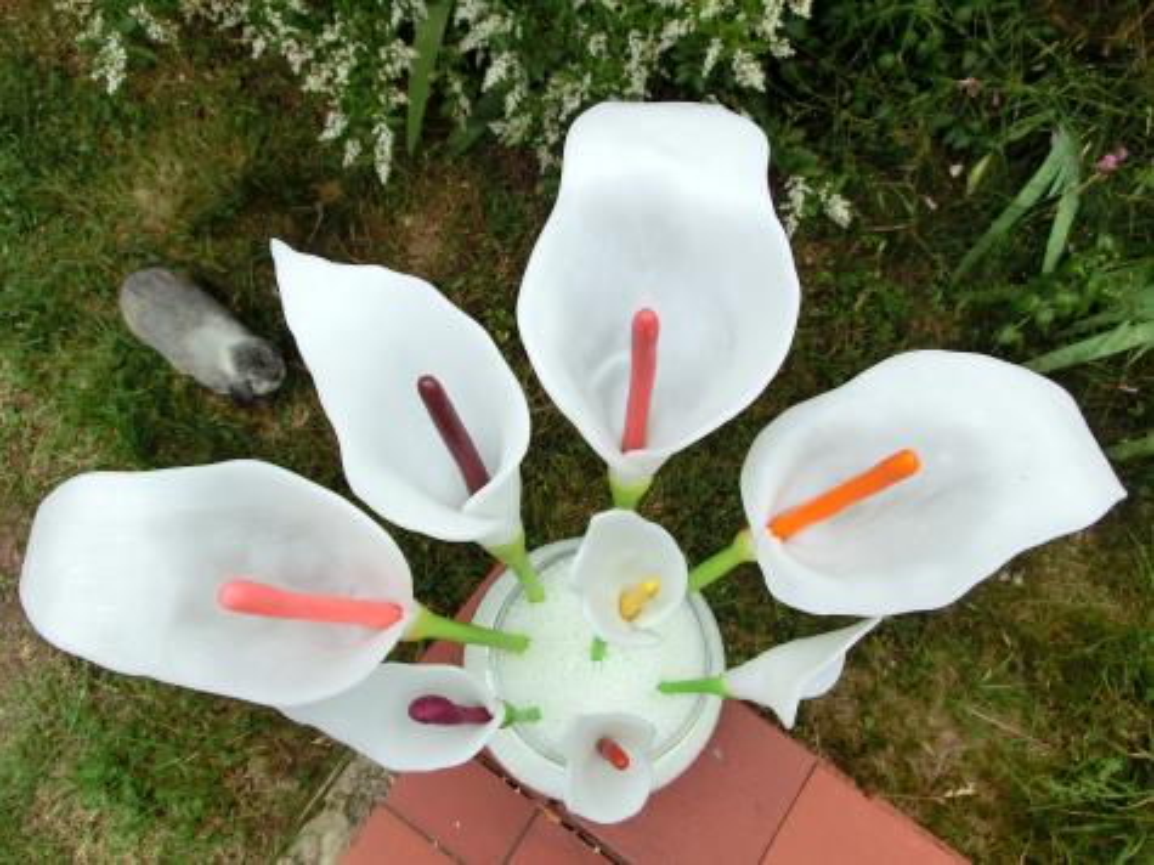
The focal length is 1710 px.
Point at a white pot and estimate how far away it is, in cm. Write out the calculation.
Location: (530, 737)
Opposite edges: (465, 649), (720, 713)
Span in the image = √((720 - 465)² + (713 - 649)²) = 263 px
Physical span ≈ 23.5 cm
Distance from the camera = focal length × physical span / span in the image = 1710 × 23.5 / 263 = 152.8 cm
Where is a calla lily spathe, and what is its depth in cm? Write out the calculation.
Location: (180, 560)
Opposite edges: (25, 560), (414, 603)
Span in the image = √((414 - 25)² + (603 - 560)²) = 391 px
Physical span ≈ 29.0 cm
Distance from the camera = focal length × physical span / span in the image = 1710 × 29.0 / 391 = 126.8 cm
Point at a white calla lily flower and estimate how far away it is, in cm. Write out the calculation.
Location: (669, 263)
Opposite edges: (635, 487), (679, 103)
Span in the image = √((679 - 635)² + (487 - 103)²) = 387 px
Physical span ≈ 30.0 cm
Distance from the camera = focal length × physical span / span in the image = 1710 × 30.0 / 387 = 132.6 cm
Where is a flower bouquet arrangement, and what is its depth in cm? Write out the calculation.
Location: (623, 589)
Opposite edges: (30, 608), (1050, 385)
Span in the image = √((1050 - 30)² + (608 - 385)²) = 1044 px
Physical span ≈ 80.2 cm
Distance from the camera = focal length × physical span / span in the image = 1710 × 80.2 / 1044 = 131.4 cm
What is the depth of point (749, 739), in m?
1.87
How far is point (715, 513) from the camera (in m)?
2.18
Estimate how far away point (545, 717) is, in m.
1.49
